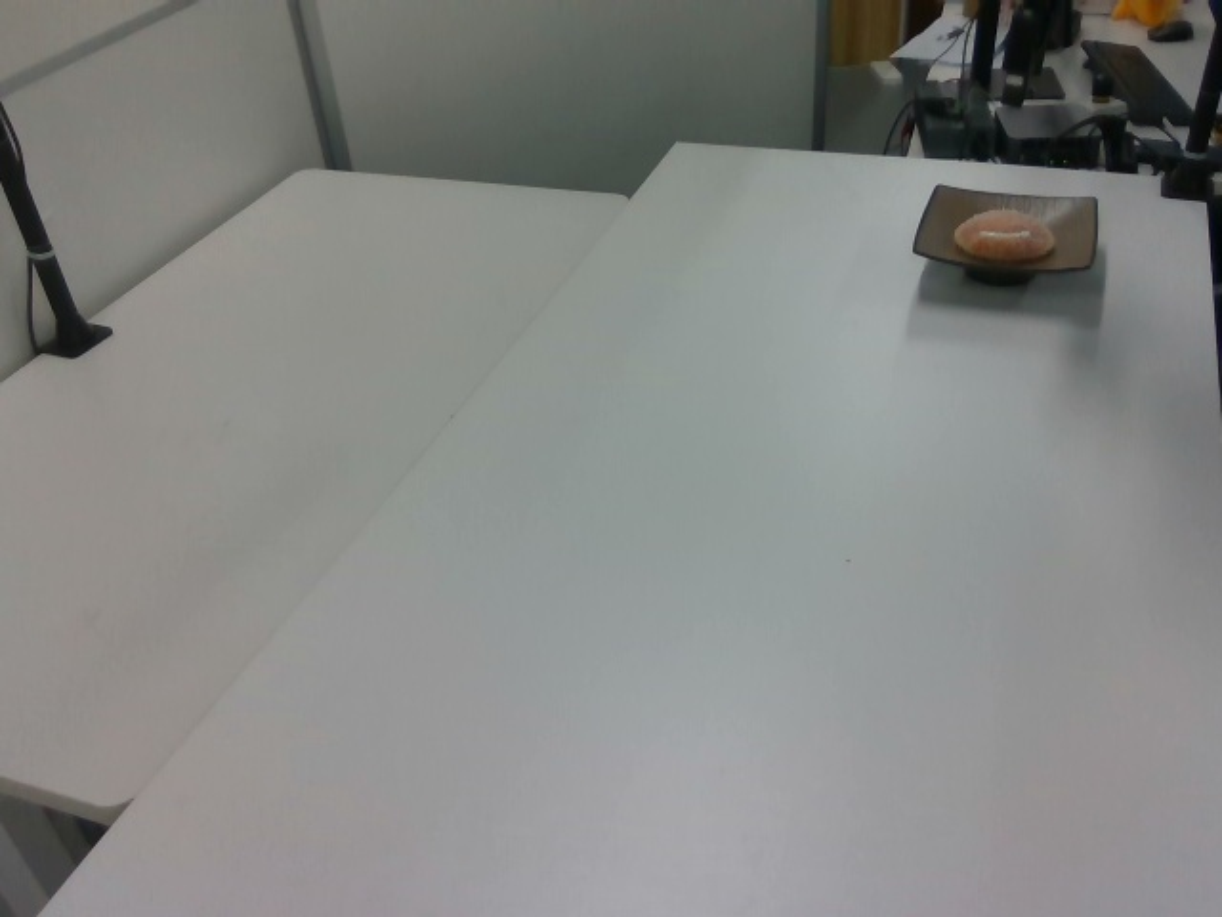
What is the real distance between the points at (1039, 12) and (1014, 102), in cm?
9.1
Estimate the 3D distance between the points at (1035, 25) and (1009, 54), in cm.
3.6
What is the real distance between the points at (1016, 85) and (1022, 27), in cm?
6.5
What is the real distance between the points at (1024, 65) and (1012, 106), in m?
0.060
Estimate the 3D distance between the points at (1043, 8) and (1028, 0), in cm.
1.7
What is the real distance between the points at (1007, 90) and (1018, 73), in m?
0.032
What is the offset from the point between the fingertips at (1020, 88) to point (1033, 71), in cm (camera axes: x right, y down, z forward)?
2.4, -2.7, 2.6
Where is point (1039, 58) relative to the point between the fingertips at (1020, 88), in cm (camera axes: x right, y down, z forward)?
2.6, -3.8, 1.4
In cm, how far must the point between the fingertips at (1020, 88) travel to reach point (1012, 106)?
4.9
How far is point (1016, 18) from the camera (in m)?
1.161
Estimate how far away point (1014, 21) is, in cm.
116.3
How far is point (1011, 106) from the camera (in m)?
1.235
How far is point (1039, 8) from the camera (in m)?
1.173
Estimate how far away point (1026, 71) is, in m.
1.182
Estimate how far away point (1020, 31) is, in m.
1.165
